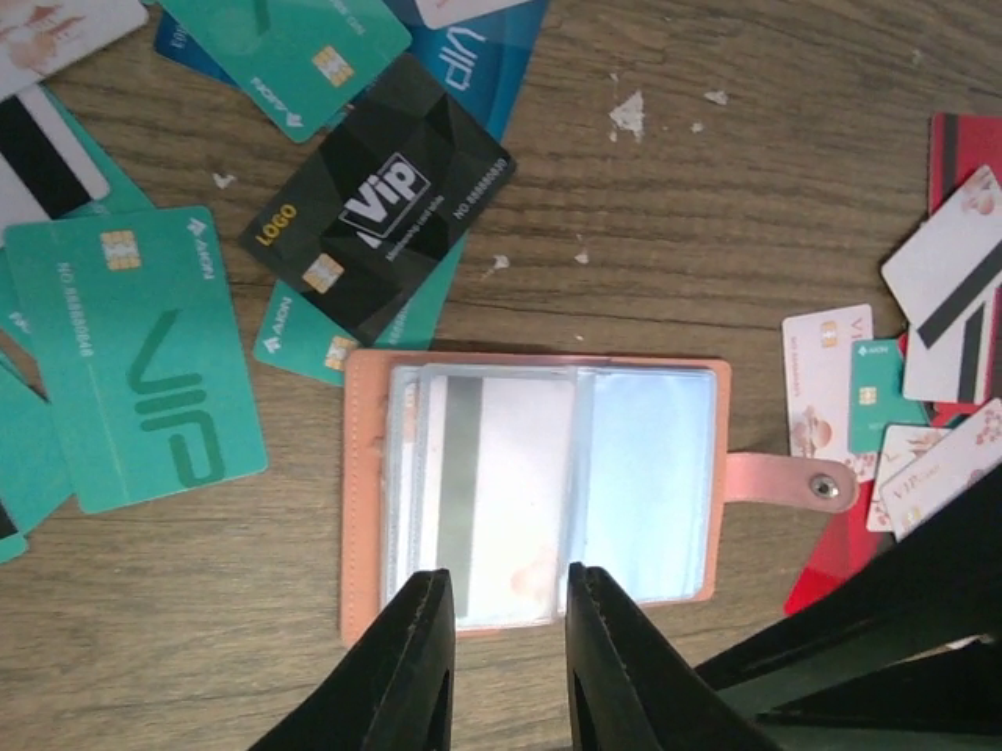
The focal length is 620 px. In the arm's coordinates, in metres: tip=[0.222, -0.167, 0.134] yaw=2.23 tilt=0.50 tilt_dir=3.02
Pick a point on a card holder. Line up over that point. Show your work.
Card holder: at (364, 470)
Where the gripper would land: (384, 456)
Offset right in the image ≈ -0.006 m
Offset up in the image ≈ -0.005 m
Image right, in the arm's axes = (cos(yaw), sin(yaw)) = (cos(2.23), sin(2.23)) = (-0.612, 0.790)
Image up, in the arm's axes = (-sin(yaw), cos(yaw)) = (-0.790, -0.612)
Move = offset right × image right + offset up × image up = -0.006 × (-0.612, 0.790) + (-0.005) × (-0.790, -0.612) = (0.008, -0.002) m
New position = tip + move = (0.222, -0.167) + (0.008, -0.002) = (0.230, -0.169) m
Distance to move = √(0.008² + (-0.002)²) = 0.008 m
Lined up before the move (within 0.02 m)? 0.008 < 0.02, so yes
